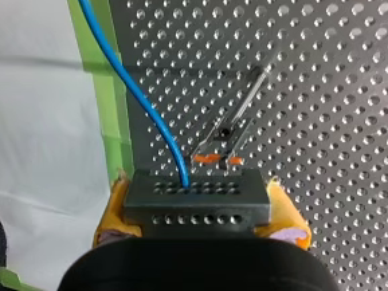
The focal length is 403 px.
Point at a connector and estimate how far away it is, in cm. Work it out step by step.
Position in the image: (199, 195)
Edges: (124, 203), (269, 203)
Size in pixels = 269 - 124 = 145 px
Real size ≈ 4.1 cm
Depth = focal length * real size / size in pixels = 403 * 4.1 / 145 = 11.4 cm
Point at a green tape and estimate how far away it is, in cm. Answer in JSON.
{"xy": [107, 104], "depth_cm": 47.3}
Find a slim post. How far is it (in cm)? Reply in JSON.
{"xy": [228, 126], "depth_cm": 29.2}
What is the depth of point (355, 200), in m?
0.42
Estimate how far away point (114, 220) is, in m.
0.12
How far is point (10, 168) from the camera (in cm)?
62.6
